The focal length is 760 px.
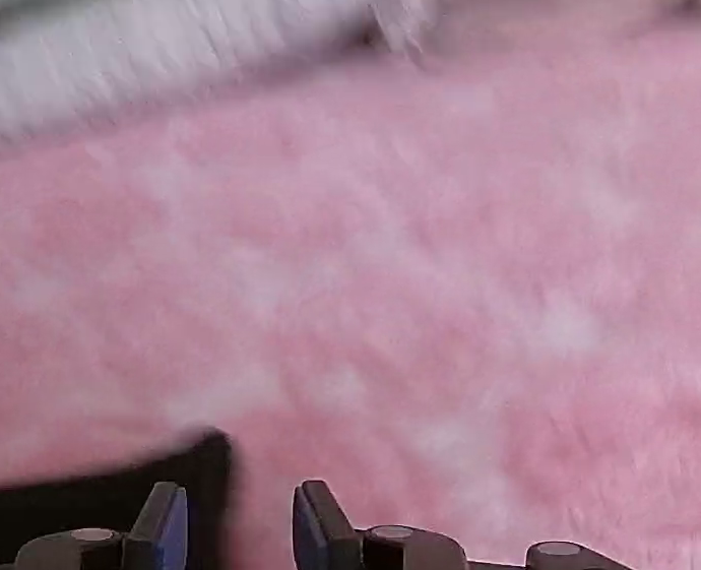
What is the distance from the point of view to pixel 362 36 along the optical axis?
75.8 cm

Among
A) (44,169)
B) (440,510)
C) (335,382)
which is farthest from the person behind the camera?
(44,169)

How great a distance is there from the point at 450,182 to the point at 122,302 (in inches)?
9.22

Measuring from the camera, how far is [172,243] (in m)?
0.480

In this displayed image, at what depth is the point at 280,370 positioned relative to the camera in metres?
0.362

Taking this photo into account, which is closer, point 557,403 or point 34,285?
point 557,403

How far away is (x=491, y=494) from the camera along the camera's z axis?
0.276m

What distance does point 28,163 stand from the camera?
0.628 meters

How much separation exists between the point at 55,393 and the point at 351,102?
0.398 m

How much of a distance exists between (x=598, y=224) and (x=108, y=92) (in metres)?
0.453

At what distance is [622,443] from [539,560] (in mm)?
222

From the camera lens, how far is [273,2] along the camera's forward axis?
2.201 feet

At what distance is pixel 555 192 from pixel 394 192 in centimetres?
10.9

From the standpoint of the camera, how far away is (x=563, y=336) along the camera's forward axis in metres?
0.359

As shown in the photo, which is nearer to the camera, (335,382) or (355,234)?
(335,382)

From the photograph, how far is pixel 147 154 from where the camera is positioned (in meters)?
0.611

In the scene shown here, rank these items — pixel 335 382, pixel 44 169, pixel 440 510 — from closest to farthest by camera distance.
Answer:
1. pixel 440 510
2. pixel 335 382
3. pixel 44 169

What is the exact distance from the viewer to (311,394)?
1.125ft

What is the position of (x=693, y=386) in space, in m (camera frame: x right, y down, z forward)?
(0.155, 0.043, 0.314)

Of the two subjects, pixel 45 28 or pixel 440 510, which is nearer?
pixel 440 510

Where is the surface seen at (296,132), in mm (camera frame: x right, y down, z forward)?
(-43, -125, 615)

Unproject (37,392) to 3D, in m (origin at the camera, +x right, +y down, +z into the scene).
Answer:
(-0.160, 0.055, 0.362)

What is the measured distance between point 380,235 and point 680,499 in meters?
0.255
